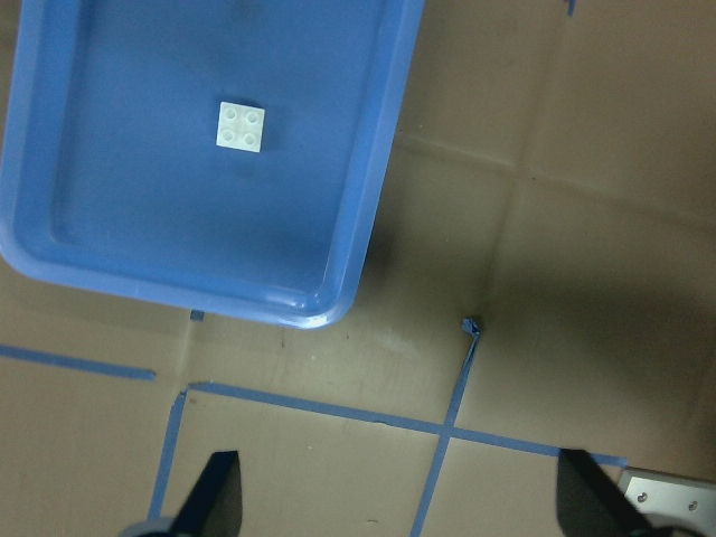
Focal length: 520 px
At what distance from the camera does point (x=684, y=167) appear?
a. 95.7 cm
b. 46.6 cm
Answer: b
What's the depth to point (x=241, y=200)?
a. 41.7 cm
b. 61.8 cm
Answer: a
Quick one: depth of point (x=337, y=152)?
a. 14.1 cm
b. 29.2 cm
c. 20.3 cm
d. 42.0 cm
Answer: d
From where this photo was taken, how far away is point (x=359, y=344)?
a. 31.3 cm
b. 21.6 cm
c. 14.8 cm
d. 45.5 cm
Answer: d
